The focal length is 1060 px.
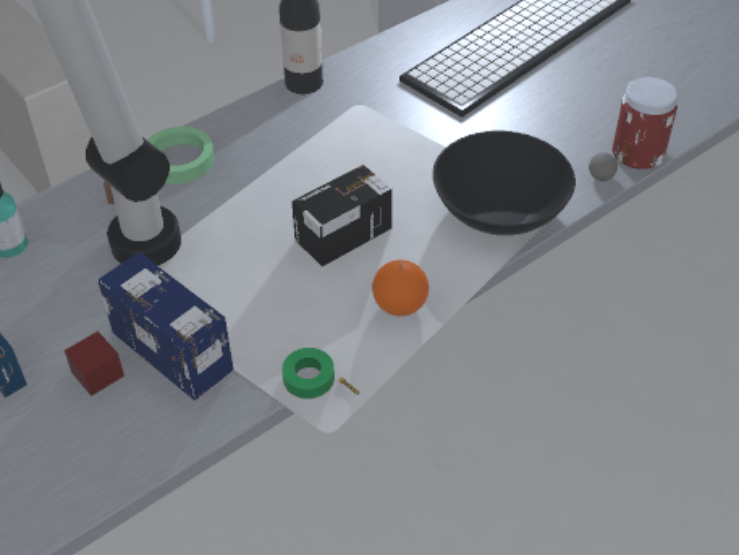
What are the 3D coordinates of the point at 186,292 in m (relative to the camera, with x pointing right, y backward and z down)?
(-0.211, -1.223, 0.017)

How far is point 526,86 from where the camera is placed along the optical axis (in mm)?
1645

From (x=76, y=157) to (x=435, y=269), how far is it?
1365 millimetres

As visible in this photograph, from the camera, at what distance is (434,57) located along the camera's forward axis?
1670 millimetres

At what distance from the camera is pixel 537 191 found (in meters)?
1.463

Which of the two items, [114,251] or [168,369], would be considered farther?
[114,251]

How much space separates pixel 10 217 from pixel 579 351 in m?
1.305

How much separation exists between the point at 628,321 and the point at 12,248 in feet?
4.594

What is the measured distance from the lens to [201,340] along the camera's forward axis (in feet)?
3.890

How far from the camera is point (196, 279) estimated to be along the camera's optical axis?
1371mm

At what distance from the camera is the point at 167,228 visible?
54.51 inches

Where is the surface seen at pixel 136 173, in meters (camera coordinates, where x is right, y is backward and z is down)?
(-0.281, -1.273, -0.125)

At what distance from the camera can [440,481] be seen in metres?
2.052

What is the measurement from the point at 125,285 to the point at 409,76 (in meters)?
0.626

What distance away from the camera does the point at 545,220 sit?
136.1 centimetres
